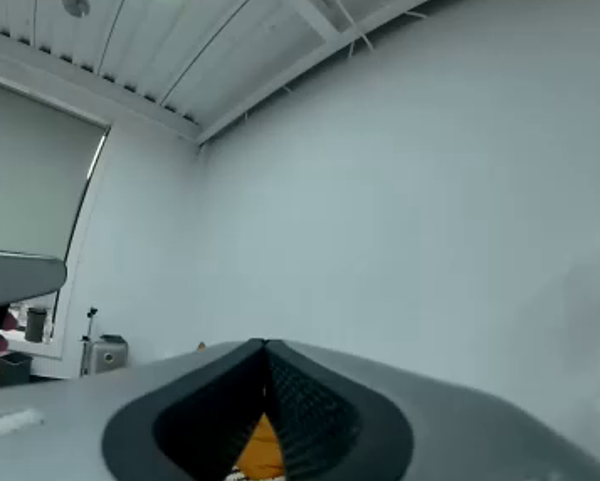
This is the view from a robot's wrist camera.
the spot at pixel (180, 244) distance to camera (feet)	7.7
the spot at pixel (343, 234) distance to camera (feet)	4.1
the spot at pixel (464, 311) distance to camera (feet)	2.7
the spot at pixel (182, 106) distance to camera (feet)	7.2
the spot at pixel (434, 31) distance to camera (feet)	3.6
the spot at pixel (281, 163) distance to camera (feet)	5.5
